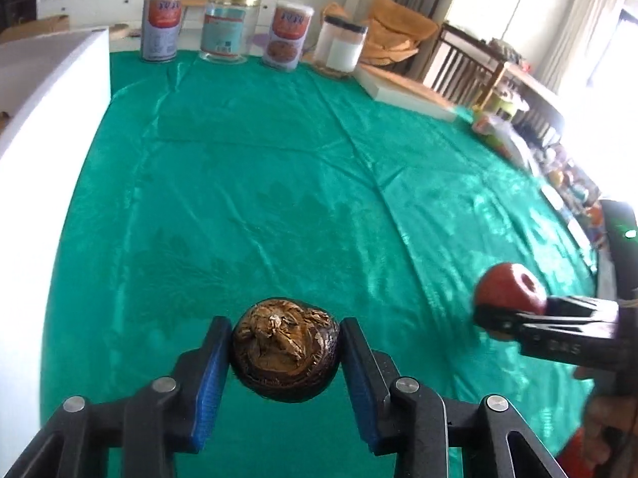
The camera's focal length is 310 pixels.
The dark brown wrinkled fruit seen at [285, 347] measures 3.8 cm across.
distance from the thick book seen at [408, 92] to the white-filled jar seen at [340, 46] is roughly 15.6 cm
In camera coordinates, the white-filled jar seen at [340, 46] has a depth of 46.7 cm.
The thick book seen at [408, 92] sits 51.1 cm from the camera.
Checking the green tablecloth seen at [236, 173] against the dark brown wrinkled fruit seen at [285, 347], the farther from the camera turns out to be the green tablecloth.
